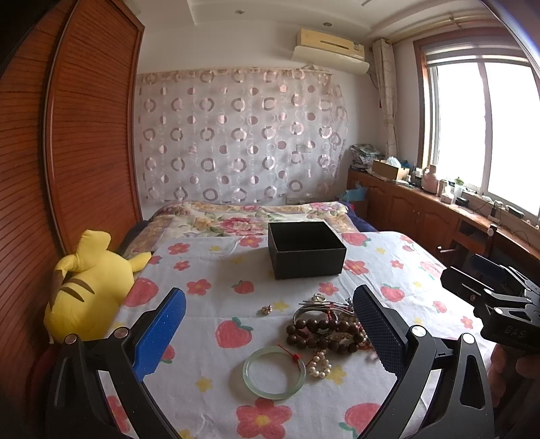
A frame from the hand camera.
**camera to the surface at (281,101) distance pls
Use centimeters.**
I'd say 185.5 cm.

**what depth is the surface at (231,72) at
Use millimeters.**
That's 1647 mm.

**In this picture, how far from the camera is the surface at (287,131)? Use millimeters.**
Maybe 1998 mm.

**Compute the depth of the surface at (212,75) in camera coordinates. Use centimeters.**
It's roughly 162.4 cm from the lens.

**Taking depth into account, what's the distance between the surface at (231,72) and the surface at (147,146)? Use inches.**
~45.8 in

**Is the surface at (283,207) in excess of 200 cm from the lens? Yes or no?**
No.

